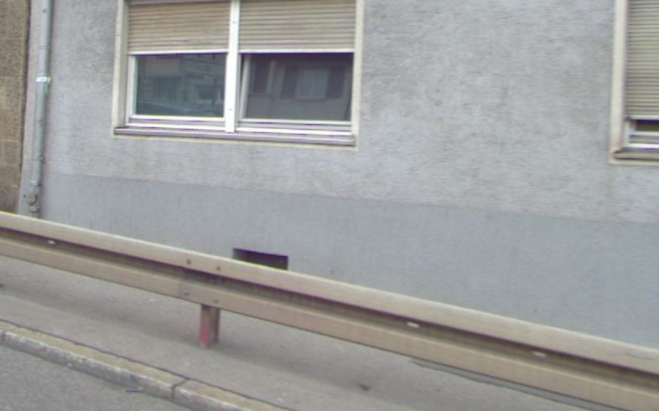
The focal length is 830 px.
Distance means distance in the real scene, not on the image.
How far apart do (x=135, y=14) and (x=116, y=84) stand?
2.29 ft

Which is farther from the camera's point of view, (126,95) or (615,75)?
(126,95)

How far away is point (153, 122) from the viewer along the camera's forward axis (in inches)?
307

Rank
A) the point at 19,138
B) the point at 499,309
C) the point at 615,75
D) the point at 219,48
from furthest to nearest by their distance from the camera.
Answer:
the point at 19,138 > the point at 219,48 > the point at 499,309 > the point at 615,75

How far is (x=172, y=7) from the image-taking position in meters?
7.66

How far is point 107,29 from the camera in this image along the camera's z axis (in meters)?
7.84

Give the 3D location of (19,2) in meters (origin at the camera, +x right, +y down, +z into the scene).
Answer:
(-3.26, -2.06, 8.27)

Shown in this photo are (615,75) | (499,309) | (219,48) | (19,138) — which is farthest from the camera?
(19,138)

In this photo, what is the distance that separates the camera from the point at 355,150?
22.4ft

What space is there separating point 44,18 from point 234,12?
6.94ft

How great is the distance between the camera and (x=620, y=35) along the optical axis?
5.97 m

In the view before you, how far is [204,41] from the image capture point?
748 cm

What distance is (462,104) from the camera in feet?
21.2

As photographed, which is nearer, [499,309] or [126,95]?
[499,309]

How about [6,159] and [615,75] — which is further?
[6,159]

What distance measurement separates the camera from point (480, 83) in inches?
251

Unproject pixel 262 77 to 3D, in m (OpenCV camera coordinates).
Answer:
(-0.62, -1.11, 7.34)

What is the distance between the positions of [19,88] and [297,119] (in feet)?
10.5

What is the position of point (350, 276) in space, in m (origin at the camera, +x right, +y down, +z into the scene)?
(0.15, 0.55, 6.91)

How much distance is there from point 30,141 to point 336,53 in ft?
11.5

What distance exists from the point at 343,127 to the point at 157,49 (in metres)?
2.09

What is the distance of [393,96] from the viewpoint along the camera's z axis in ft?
21.9

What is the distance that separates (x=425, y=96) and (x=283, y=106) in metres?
1.34
